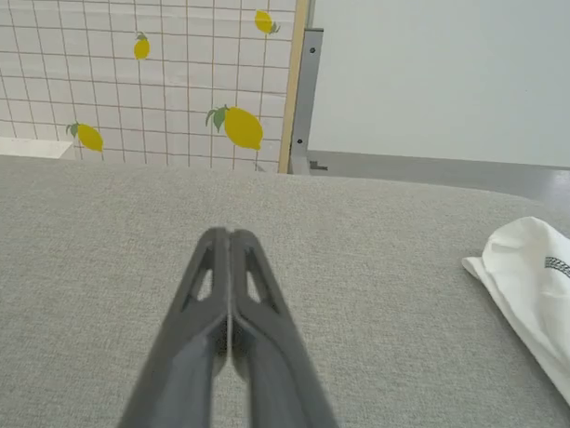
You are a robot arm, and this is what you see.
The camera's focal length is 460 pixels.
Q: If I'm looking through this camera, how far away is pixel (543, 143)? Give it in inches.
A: 47
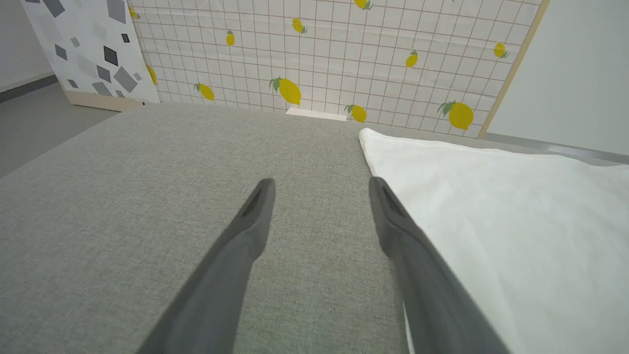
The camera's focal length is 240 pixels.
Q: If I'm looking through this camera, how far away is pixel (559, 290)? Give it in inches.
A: 6
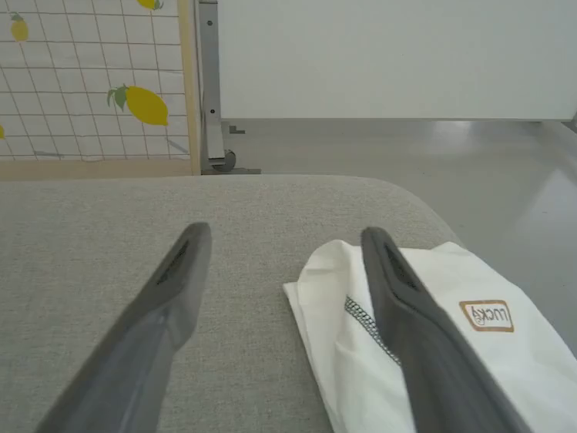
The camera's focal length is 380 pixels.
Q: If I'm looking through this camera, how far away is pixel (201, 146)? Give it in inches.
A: 36
